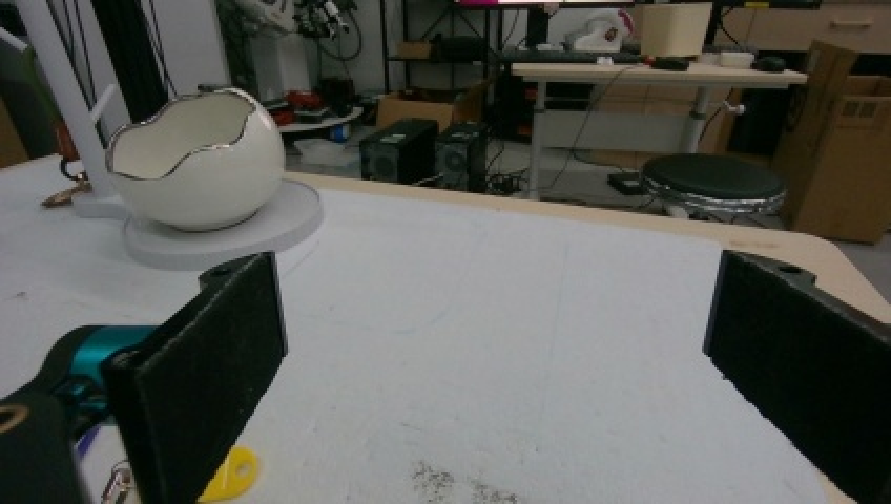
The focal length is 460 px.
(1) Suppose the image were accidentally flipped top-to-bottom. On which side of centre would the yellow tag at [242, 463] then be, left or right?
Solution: left
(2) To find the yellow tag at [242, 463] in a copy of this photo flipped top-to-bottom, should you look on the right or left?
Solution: left
